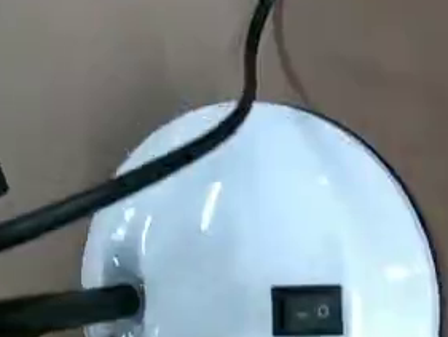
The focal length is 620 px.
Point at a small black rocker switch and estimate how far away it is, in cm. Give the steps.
Pixel: (305, 312)
Edge pixels: (273, 312), (342, 309)
Span in pixels = sqrt((342 - 273)**2 + (312 - 309)**2) = 69 px
True span ~ 2.2 cm
Depth = focal length * true span / span in pixels = 620 * 2.2 / 69 = 19.8 cm
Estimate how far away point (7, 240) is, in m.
0.148
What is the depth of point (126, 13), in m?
0.256
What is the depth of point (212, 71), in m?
0.236
